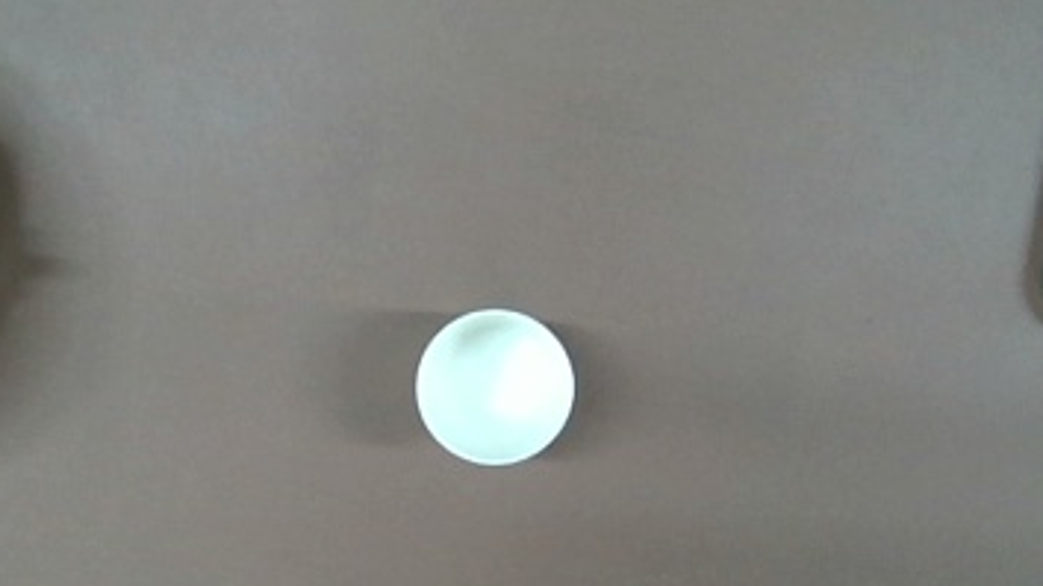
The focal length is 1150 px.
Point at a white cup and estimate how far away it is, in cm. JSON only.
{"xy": [499, 372], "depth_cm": 60.7}
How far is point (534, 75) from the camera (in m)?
0.62
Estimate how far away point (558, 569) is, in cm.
66.2
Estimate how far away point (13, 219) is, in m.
0.64
